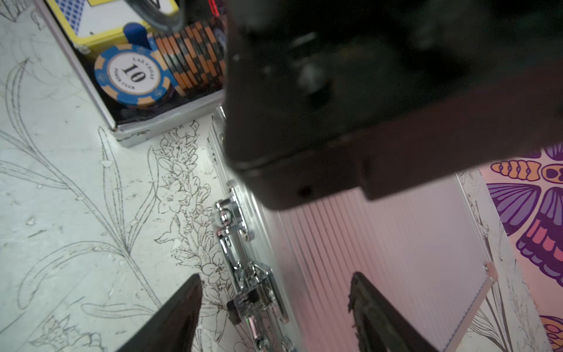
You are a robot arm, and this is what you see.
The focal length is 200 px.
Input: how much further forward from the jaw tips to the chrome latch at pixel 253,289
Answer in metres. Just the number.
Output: 0.009
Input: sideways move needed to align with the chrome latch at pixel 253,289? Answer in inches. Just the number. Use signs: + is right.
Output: -0.5
